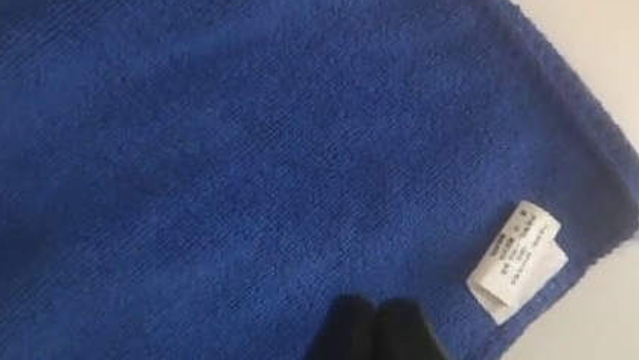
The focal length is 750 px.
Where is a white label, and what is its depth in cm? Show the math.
Location: (516, 260)
Edge pixels: (476, 300), (556, 220)
Apparent span = √((556 − 476)² + (300 − 220)²) = 113 px
Real span ≈ 3.0 cm
Distance = focal length × real span / apparent span = 750 × 3.0 / 113 = 19.9 cm
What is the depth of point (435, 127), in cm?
17.9
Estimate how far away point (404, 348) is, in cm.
9.8
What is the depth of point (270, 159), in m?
0.172
